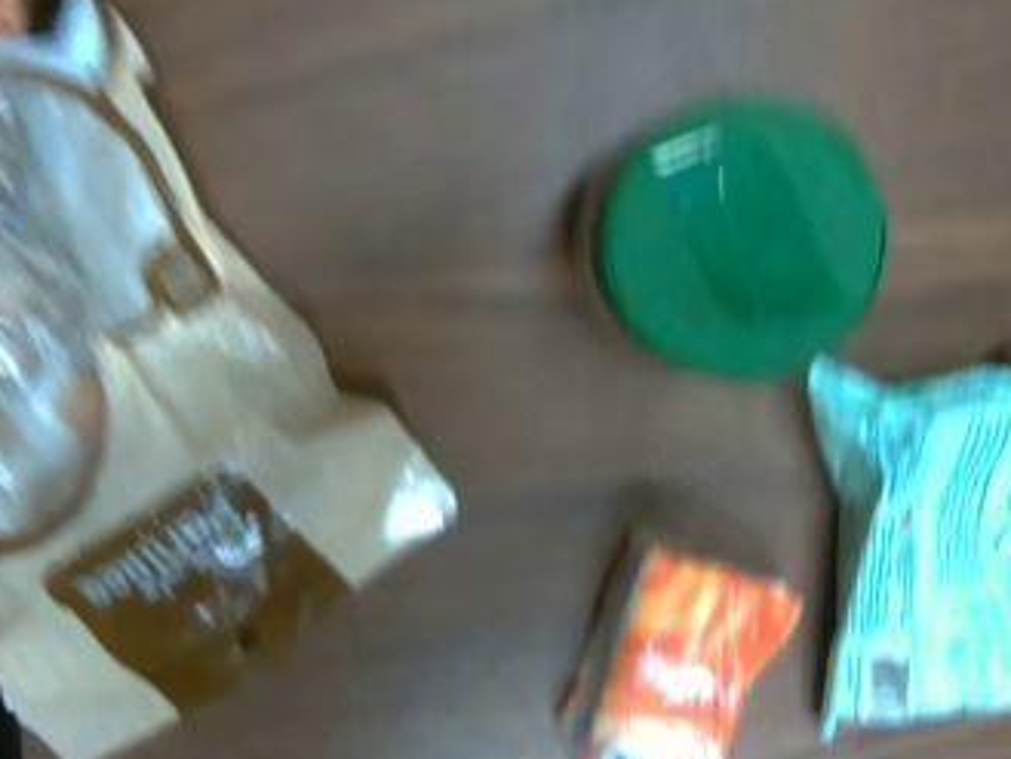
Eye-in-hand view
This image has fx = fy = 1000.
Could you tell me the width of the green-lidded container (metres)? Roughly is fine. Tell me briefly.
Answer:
Probably around 0.07m.
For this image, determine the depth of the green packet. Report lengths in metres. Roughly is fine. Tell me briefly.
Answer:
0.28m or so.
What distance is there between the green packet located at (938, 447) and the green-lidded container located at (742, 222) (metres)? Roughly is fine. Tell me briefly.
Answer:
Close to 0.10m.
